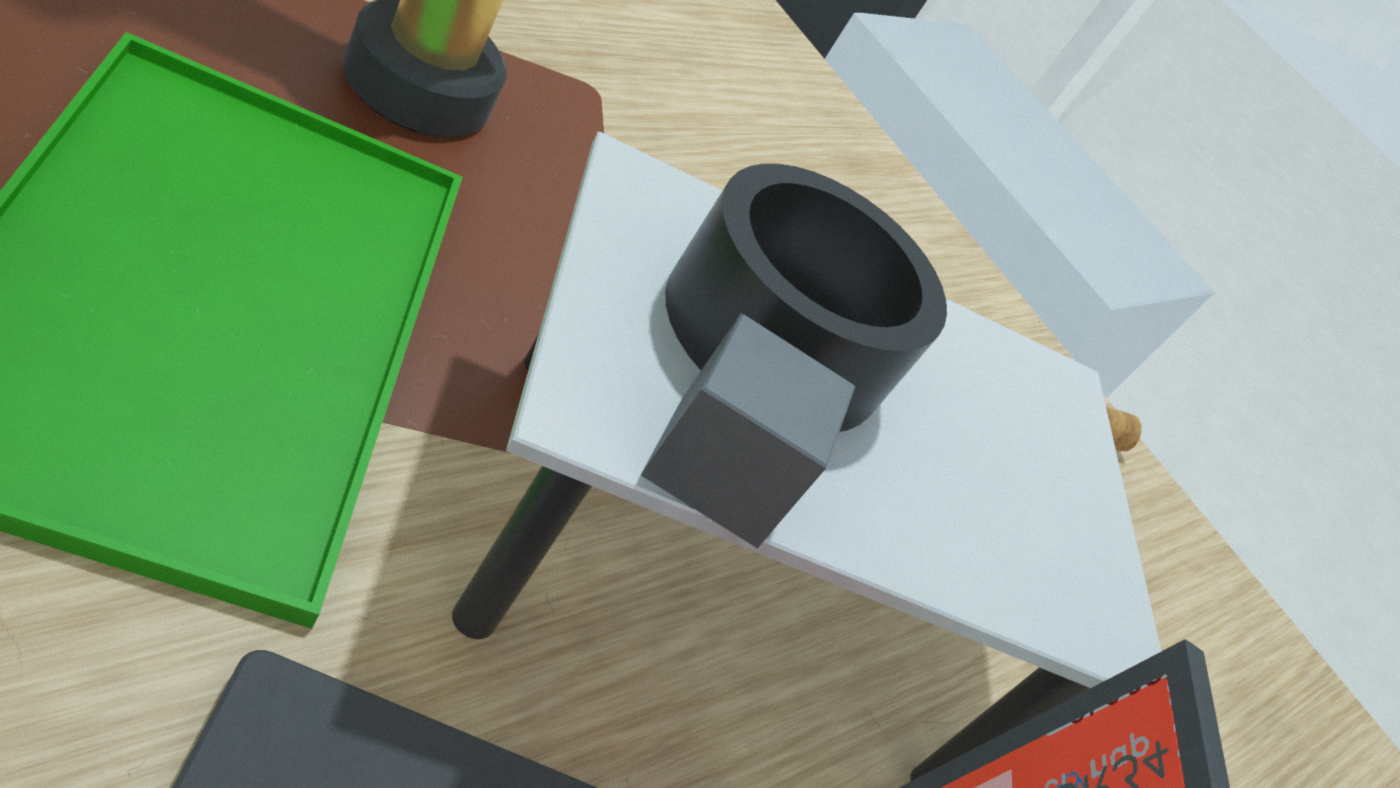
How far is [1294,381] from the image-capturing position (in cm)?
278.4

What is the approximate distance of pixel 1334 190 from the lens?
381.7 centimetres

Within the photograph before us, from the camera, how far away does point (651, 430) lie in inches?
17.29

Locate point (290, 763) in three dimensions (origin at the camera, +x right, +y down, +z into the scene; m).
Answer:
(-0.135, 0.122, 0.419)

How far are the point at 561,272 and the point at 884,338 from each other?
122mm

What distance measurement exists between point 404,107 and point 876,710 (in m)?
0.39

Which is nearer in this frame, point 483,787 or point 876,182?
point 483,787

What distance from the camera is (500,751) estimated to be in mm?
458

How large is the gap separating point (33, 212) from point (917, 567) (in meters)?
0.39

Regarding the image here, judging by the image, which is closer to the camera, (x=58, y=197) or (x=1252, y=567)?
(x=58, y=197)

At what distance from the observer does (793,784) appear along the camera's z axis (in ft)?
1.72

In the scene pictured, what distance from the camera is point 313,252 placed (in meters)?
0.59

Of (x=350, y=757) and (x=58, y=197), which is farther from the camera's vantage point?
(x=58, y=197)

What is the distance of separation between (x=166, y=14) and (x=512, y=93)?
19.5 cm

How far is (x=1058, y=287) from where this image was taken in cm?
167.3

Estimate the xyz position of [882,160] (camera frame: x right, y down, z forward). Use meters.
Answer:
(0.134, -0.172, 0.932)

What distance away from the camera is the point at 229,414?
510 mm
